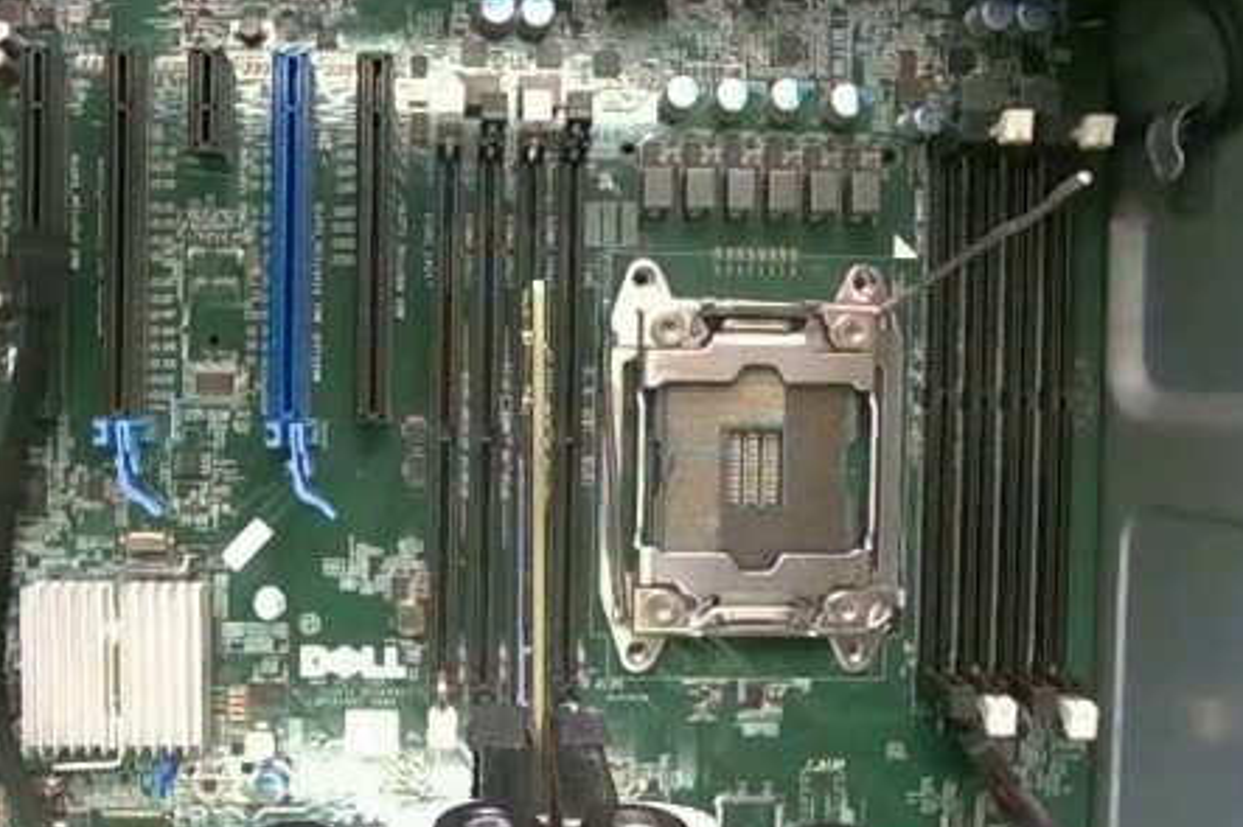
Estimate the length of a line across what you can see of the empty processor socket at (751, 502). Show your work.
Physical size: about 8.5 cm
Opposite edges: (751, 301), (751, 637)
Size in pixels = 637 - 301 = 336 px
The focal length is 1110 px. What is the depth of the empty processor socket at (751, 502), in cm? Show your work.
Distance from the camera = focal length * physical size / size in pixels = 1110 * 8.5 / 336 = 28.1 cm
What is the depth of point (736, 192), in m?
0.275
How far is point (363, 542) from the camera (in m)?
0.280
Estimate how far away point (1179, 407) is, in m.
0.263
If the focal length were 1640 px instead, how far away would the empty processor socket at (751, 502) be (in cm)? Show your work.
Distance from the camera = focal length * physical size / size in pixels = 1640 * 8.5 / 336 = 41.5 cm
